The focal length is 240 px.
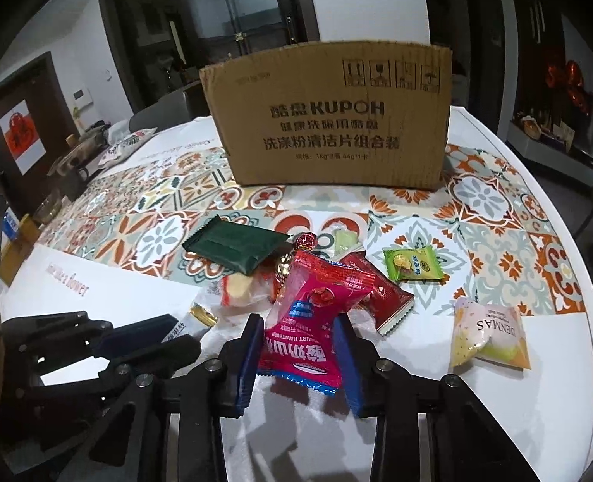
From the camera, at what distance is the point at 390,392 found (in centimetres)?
6.0

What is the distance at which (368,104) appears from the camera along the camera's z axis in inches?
6.86

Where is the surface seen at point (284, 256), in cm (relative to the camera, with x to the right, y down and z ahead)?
(-0.9, 1.2, 17.8)

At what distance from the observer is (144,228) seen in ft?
0.907

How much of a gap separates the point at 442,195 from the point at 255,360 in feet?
0.778

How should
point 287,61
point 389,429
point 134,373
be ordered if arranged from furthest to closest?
point 287,61 > point 134,373 > point 389,429

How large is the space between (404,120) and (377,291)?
5.84 inches

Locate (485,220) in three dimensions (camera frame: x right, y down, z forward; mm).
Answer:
(190, -24, 184)

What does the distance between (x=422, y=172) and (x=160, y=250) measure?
0.290m

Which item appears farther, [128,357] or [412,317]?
[412,317]

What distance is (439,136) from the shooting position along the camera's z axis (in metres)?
0.174

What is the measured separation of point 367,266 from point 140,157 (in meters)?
0.698

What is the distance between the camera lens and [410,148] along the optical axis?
0.638ft

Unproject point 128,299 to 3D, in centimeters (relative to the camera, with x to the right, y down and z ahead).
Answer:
(-17.2, 5.7, 19.5)

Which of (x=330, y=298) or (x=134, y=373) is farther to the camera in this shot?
(x=330, y=298)

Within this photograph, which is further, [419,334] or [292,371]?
[419,334]

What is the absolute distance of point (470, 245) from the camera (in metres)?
0.169

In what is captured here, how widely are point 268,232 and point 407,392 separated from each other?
0.548ft

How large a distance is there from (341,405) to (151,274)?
0.212 m

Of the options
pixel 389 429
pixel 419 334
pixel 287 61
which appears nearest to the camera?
pixel 389 429

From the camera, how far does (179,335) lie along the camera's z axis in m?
0.116

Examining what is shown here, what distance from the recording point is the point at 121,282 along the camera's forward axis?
214 millimetres

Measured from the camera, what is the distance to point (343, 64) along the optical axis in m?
0.151
